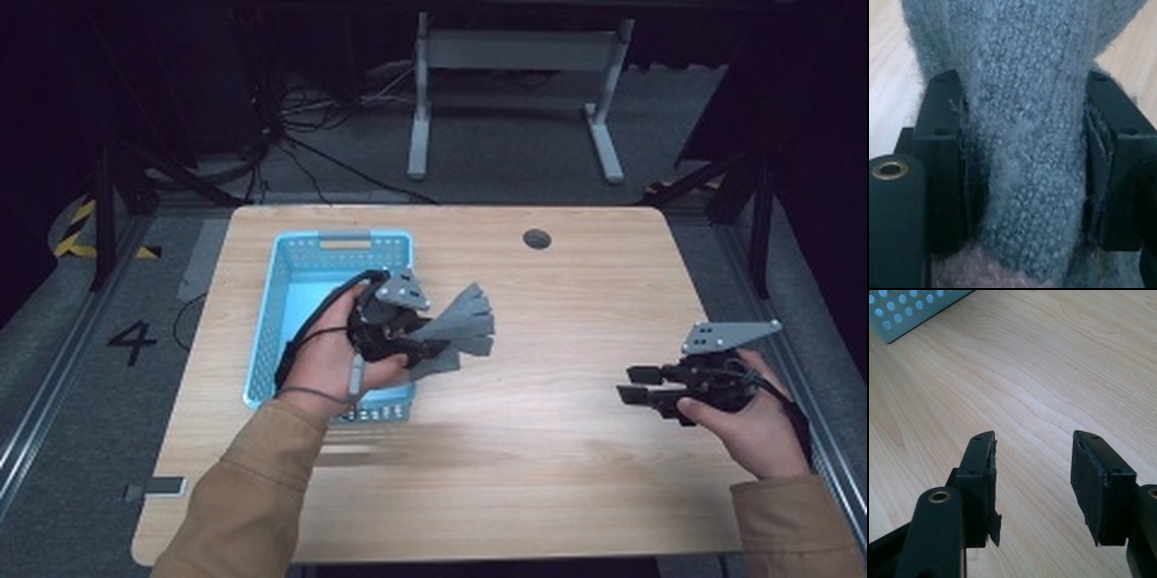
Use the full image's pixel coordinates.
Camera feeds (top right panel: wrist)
3D dist the fuzzy grey knit glove near (x=1024, y=26) to the surface at (x=926, y=211):
4 centimetres
the surface at (x=1101, y=149)–the surface at (x=976, y=230) distance:
3 centimetres
3D dist the surface at (x=1065, y=31) to the surface at (x=993, y=184):
4 centimetres
depth of the fuzzy grey knit glove near (x=1024, y=26):
9 centimetres
distance camera to the surface at (x=1105, y=201):
9 centimetres
distance camera to the surface at (x=1140, y=24):
31 centimetres
the surface at (x=926, y=211) range from camera:
7 centimetres
